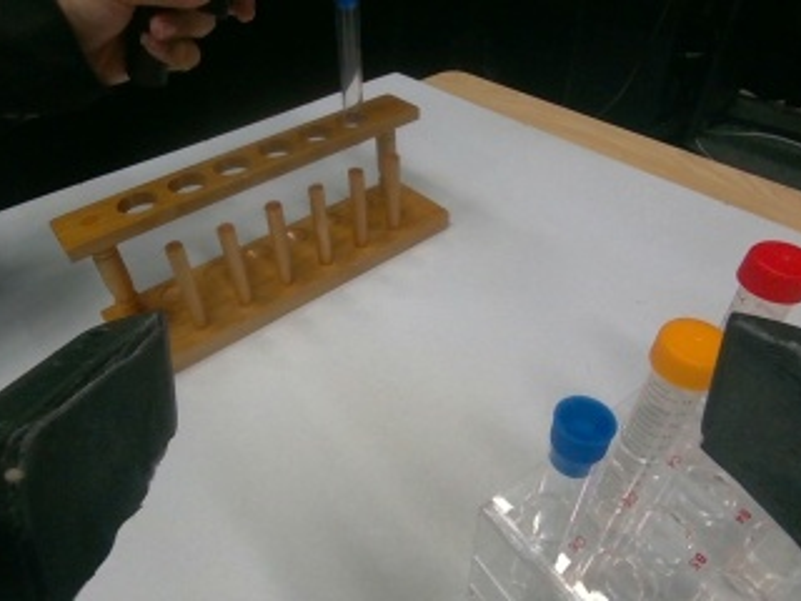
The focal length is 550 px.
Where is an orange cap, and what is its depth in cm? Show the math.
Position in the image: (682, 356)
Edges: (675, 383), (694, 318)
Span in pixels = sqrt((694 - 675)^2 + (383 - 318)^2) = 68 px
Actual span ≈ 2.1 cm
Distance = focal length * actual span / span in pixels = 550 * 2.1 / 68 = 17.0 cm
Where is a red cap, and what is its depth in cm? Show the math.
Position in the image: (779, 271)
Edges: (765, 299), (792, 245)
Span in pixels = sqrt((792 - 765)^2 + (299 - 245)^2) = 60 px
Actual span ≈ 2.0 cm
Distance = focal length * actual span / span in pixels = 550 * 2.0 / 60 = 18.3 cm
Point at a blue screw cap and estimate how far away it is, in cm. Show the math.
Position in the image: (584, 419)
Edges: (561, 469), (595, 401)
Span in pixels = sqrt((595 - 561)^2 + (469 - 401)^2) = 76 px
Actual span ≈ 2.1 cm
Distance = focal length * actual span / span in pixels = 550 * 2.1 / 76 = 15.2 cm
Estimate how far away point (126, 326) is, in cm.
7.9
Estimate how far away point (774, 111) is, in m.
1.85
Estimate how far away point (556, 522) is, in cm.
17.4
